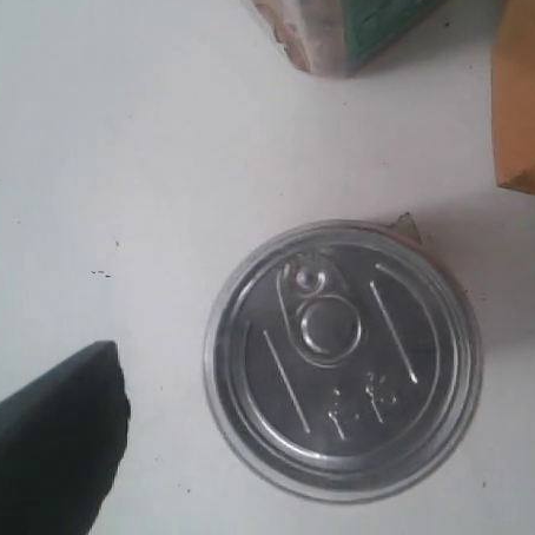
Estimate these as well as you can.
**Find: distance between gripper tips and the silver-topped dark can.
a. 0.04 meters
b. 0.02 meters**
a.

